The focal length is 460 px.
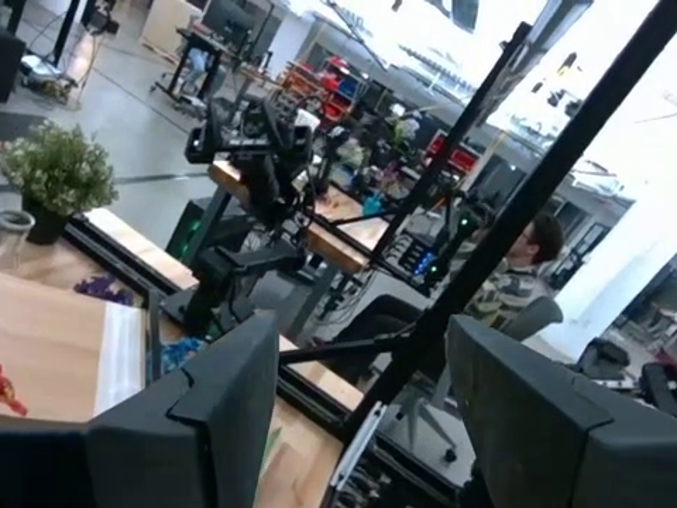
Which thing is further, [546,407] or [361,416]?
[361,416]

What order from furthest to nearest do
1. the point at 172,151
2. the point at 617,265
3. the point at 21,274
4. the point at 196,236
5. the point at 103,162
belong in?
the point at 617,265, the point at 172,151, the point at 196,236, the point at 103,162, the point at 21,274

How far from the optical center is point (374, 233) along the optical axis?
2234 millimetres

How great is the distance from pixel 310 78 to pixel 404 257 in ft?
11.489

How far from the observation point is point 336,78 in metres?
5.208

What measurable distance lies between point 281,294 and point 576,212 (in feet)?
11.972

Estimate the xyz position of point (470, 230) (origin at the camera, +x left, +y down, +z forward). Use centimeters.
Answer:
(-63.1, -11.1, 220.8)

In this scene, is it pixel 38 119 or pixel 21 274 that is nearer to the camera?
pixel 21 274

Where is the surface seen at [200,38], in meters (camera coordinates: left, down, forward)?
(1.601, -2.500, 5.266)

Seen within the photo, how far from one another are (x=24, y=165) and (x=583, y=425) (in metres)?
0.877

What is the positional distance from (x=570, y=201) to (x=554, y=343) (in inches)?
63.28

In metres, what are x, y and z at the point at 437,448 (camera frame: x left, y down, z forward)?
(-0.553, 1.082, 2.542)

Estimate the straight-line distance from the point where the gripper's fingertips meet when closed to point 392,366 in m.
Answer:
0.684

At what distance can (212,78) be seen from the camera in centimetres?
546.2

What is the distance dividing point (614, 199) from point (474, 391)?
558.0cm

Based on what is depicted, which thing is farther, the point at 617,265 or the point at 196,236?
the point at 617,265

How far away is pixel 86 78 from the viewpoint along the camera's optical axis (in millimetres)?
4630

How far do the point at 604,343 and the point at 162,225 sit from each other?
287.4 centimetres

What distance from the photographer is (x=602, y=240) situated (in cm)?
491.3

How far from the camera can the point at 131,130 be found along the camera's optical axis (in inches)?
169.21

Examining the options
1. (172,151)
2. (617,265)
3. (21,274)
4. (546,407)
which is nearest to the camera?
(546,407)

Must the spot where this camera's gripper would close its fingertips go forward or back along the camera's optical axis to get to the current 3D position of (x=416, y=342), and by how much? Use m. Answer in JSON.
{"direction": "forward", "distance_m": 0.636}

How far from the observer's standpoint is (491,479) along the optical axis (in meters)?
0.092

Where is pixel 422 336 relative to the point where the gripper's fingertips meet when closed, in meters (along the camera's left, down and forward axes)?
(-0.127, 0.113, 0.630)

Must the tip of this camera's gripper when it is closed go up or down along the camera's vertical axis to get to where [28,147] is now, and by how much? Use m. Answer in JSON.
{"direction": "up", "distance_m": 0.195}

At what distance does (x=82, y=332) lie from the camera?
0.501 meters

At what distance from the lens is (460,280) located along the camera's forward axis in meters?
0.705
